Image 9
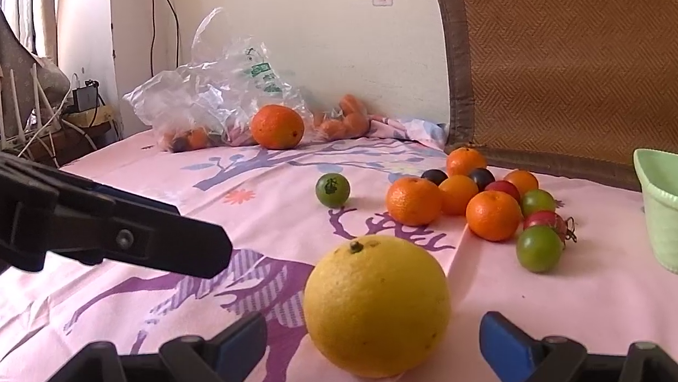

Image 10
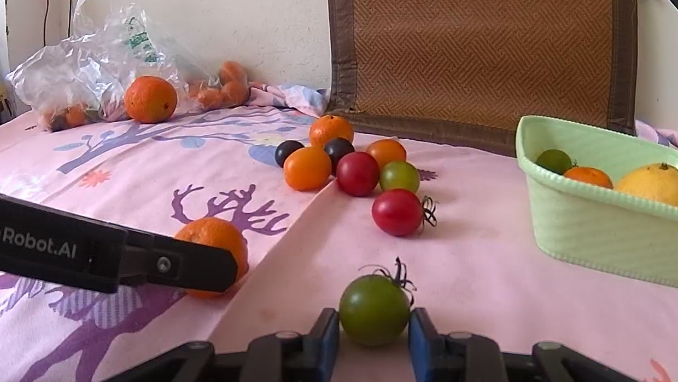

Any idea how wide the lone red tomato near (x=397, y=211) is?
31 millimeters
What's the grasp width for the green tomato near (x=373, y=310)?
26 millimeters
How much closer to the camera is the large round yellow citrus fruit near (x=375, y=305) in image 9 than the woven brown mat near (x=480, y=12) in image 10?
274 millimeters
